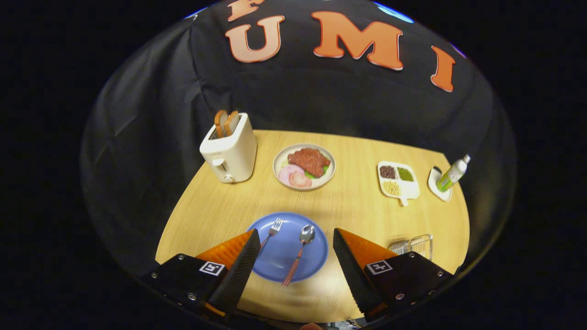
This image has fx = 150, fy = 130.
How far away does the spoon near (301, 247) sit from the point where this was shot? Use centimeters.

30.7

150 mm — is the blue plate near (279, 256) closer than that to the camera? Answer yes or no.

No.

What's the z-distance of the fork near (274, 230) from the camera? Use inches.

13.2

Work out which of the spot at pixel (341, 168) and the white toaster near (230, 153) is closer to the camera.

white toaster near (230, 153)

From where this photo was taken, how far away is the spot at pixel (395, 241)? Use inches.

11.4

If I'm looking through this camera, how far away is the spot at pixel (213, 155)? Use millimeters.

345

